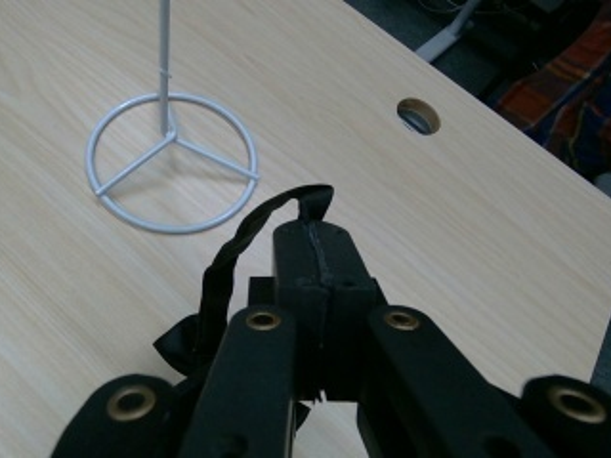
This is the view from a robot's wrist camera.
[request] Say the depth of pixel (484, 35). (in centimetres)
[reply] It's 166.1 centimetres away.
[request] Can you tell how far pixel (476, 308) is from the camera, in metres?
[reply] I'd say 0.357 metres.
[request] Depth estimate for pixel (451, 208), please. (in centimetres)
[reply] Looks like 39.7 centimetres.
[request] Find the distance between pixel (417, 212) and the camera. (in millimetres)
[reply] Its depth is about 383 millimetres.
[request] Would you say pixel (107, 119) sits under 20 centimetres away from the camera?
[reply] Nope.
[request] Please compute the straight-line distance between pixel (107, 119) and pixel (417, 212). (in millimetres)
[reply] 278 millimetres or so.
